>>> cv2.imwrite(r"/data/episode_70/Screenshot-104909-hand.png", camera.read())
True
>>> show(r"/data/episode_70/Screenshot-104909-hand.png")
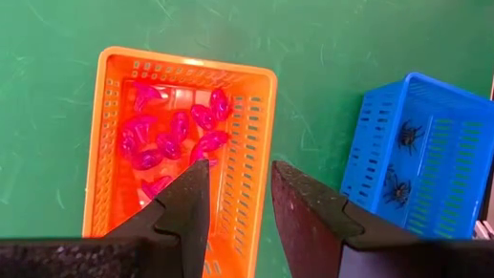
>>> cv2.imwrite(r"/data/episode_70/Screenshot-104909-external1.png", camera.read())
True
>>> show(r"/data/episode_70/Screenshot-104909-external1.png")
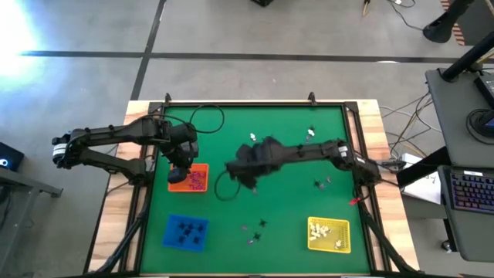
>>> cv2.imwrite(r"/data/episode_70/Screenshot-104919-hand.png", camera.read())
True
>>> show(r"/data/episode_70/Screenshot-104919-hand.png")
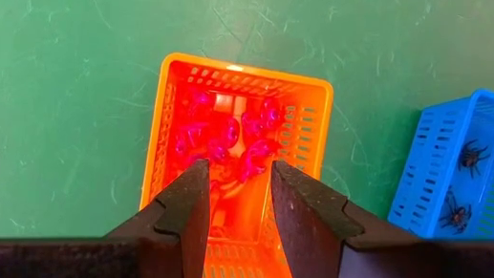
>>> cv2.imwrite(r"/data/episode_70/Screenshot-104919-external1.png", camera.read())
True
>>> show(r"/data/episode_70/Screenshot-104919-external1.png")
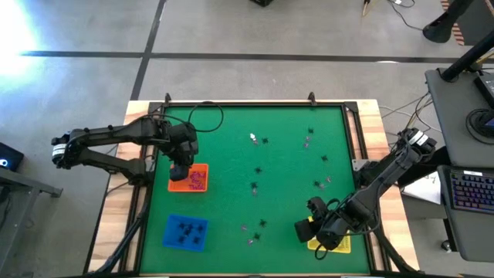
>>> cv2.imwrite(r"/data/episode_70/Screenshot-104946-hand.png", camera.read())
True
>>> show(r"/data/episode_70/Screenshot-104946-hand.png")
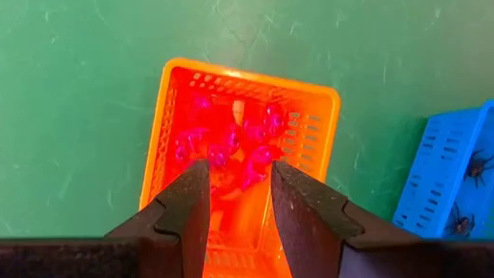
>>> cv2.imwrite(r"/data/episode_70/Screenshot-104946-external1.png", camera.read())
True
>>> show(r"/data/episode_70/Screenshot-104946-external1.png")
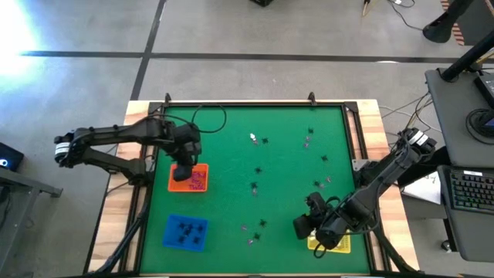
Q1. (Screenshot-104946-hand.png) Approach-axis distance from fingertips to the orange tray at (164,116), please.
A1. approximately 0.079 m

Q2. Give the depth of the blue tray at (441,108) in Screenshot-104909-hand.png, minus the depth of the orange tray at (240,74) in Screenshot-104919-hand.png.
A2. 0.094 m

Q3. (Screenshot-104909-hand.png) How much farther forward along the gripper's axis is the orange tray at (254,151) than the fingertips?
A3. approximately 0.100 m

